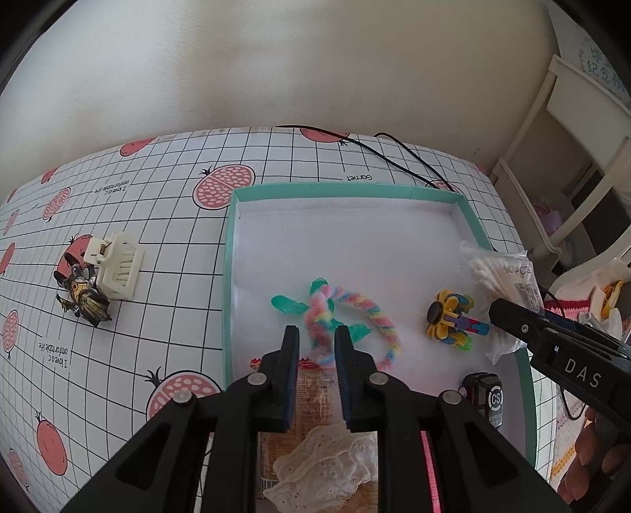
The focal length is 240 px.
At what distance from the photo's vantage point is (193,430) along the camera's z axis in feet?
0.18

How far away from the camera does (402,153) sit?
0.928 ft

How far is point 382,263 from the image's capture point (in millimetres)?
194

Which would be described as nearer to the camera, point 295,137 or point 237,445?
point 237,445

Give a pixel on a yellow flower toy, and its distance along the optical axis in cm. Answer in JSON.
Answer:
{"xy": [450, 320], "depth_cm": 13.8}

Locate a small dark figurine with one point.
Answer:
(85, 300)

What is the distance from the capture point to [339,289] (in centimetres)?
17.6

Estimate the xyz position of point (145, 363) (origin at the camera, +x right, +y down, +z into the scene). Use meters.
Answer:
(-0.125, 0.068, 0.138)

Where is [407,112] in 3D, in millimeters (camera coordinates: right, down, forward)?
(150, -256, 309)

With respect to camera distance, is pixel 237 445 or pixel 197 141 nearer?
pixel 237 445

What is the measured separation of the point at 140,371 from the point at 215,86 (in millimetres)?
381

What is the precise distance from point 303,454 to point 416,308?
13.4cm

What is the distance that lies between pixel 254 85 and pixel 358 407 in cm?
39.7

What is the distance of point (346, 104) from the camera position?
30.8 centimetres

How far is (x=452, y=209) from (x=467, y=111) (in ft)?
0.79

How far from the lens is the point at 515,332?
10.5 centimetres

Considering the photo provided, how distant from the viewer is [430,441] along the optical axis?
5.7 centimetres

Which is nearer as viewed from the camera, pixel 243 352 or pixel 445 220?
pixel 243 352

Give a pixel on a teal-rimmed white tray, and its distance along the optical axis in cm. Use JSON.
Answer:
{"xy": [229, 276], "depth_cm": 15.3}

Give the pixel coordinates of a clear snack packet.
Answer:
[312,399]

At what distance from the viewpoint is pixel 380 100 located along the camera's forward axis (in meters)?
0.30
